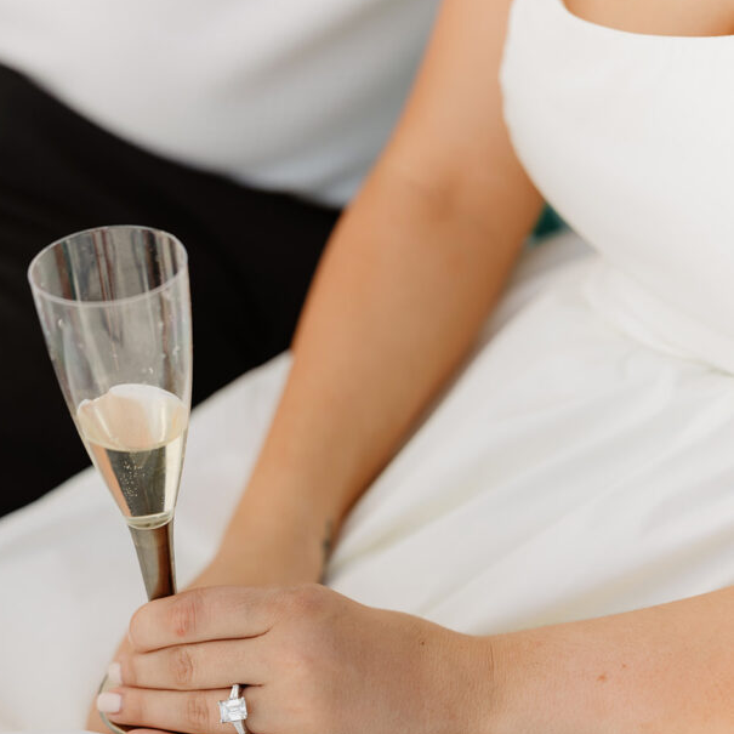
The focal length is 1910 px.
- Verify: the champagne flute at <125, 371> has smaller depth from the camera than pixel <21, 456>. Yes or no?
= yes
- Compute the depth of pixel <660, 177> in camera coordinates. (Unit: m)
= 0.866
- Please determine how far apart pixel <411, 636> and the champagne flute at <125, 371> are. (Unit: m)
= 0.166
- In this picture, how far from the camera is pixel <468, 198>? (Unit: m)
= 1.067
